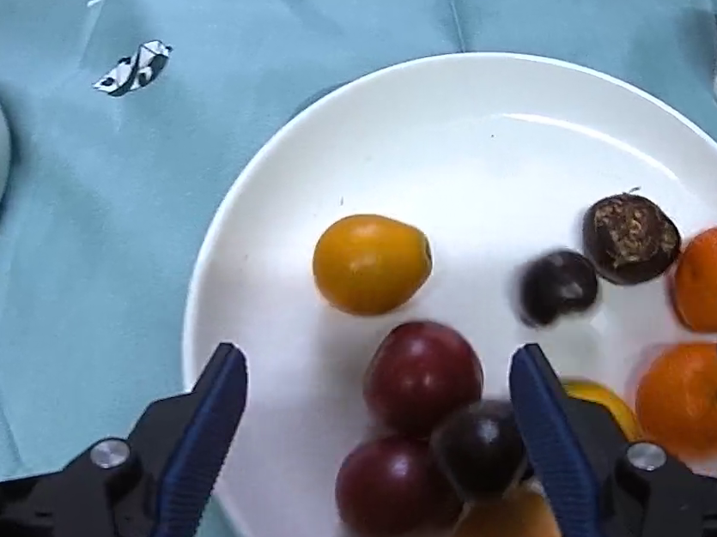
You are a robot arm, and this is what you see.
- If a tracker's offset is estimated x minus true x (rightward positive), and it put the estimate on the dark plum located at 480,449 when the truth was the yellow fruit located at 370,264, is the offset positive or negative?
- Positive
- An arrow in the image starts at the yellow fruit located at 370,264 and ends at the dark plum located at 480,449. Ignoring vertical movement, which way does it point, left or right?
- Right
